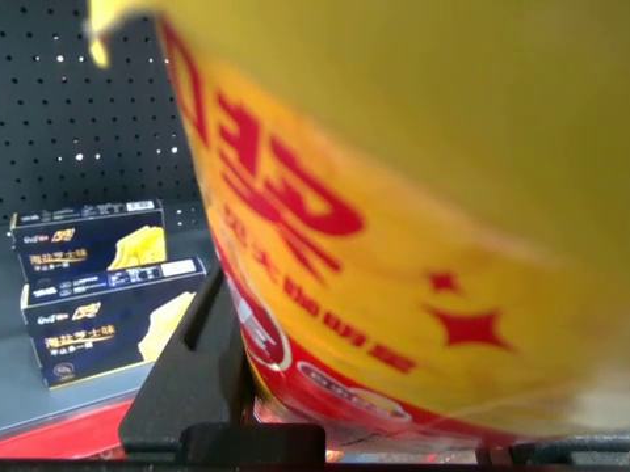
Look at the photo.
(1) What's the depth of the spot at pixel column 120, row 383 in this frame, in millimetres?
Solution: 449 millimetres
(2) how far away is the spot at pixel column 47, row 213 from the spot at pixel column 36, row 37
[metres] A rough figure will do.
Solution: 0.20 metres
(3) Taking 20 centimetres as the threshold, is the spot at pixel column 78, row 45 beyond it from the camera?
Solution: yes
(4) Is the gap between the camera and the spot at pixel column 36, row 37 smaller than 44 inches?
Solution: yes
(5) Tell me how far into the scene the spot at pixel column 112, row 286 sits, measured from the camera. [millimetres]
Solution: 413 millimetres
